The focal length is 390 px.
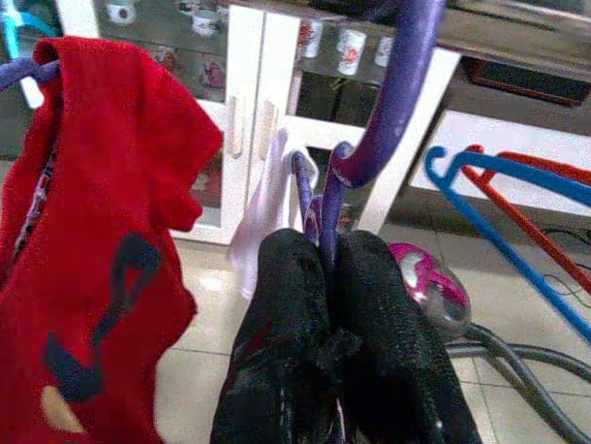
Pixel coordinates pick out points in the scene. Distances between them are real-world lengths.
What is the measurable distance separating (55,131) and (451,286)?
883mm

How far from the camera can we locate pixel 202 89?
0.86 metres

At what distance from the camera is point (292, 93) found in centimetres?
81.9

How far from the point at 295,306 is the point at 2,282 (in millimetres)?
210

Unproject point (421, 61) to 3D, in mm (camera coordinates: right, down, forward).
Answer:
(19, -23, 57)

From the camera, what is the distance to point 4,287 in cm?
20.5

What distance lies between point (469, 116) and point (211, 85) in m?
0.55

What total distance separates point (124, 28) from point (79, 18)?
0.10 meters

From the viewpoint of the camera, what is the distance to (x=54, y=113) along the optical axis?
0.686ft

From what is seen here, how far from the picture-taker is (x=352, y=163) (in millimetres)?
66

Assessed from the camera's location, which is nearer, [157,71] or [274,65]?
[157,71]

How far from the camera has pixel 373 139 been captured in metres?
0.06

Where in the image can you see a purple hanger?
[397, 88]

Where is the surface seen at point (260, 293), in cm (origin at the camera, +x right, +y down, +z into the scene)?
(-0.6, 1.3, 7.0)

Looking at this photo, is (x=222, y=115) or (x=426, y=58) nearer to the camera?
(x=426, y=58)

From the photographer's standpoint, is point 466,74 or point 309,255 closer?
point 309,255

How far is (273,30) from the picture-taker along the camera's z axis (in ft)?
2.25

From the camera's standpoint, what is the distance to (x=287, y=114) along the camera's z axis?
32.88 inches
